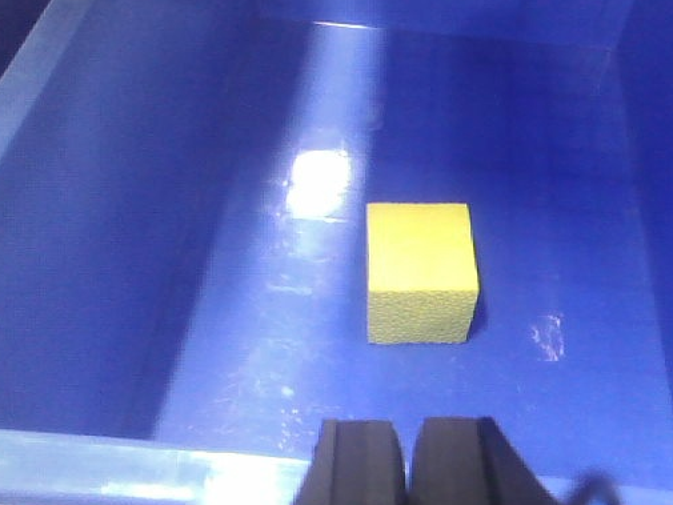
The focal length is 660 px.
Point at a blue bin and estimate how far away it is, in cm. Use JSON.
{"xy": [103, 189], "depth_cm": 31.1}
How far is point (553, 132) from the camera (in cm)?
49.8
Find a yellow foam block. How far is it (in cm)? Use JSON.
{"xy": [420, 273], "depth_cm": 34.1}
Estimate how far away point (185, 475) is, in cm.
18.0
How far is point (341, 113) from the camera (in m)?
0.498
